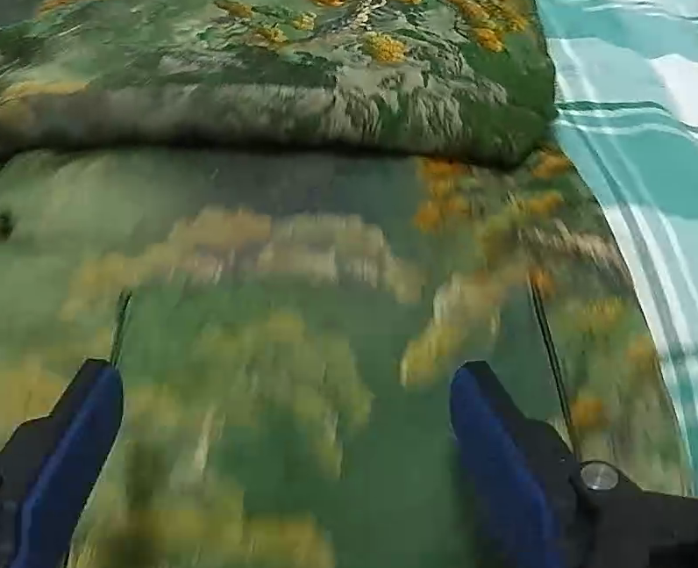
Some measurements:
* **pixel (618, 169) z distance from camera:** 25 cm.
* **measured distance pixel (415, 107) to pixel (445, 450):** 14 cm.
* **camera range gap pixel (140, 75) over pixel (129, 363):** 7 cm.
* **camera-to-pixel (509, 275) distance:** 17 cm.
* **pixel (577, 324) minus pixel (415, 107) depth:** -5 cm.
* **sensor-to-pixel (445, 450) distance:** 14 cm.
